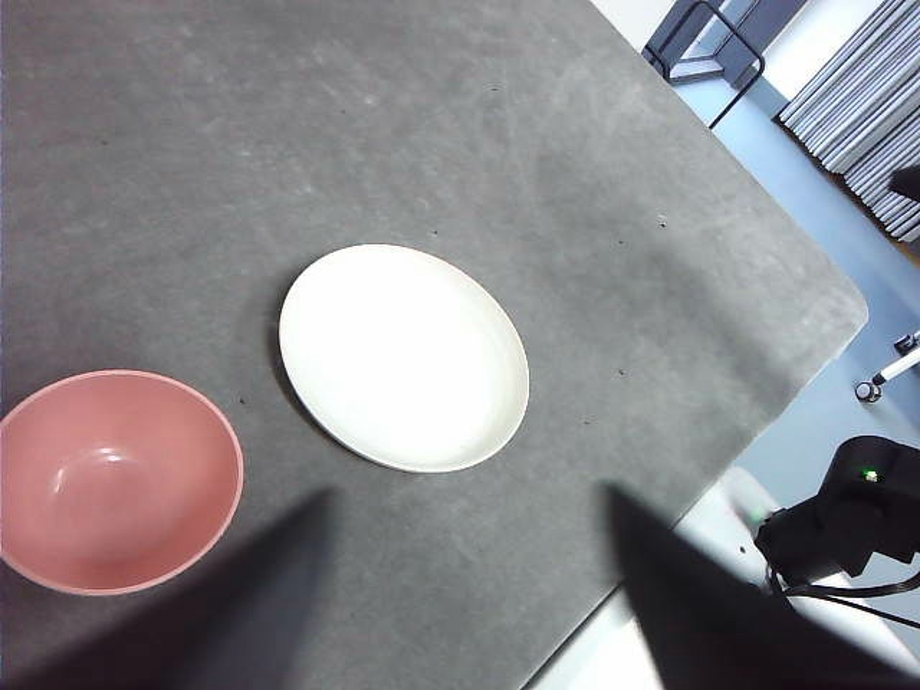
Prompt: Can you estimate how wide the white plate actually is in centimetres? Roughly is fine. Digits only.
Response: 20

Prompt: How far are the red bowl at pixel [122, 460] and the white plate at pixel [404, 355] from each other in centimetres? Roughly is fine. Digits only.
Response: 21

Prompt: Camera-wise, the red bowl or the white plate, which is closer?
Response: red bowl

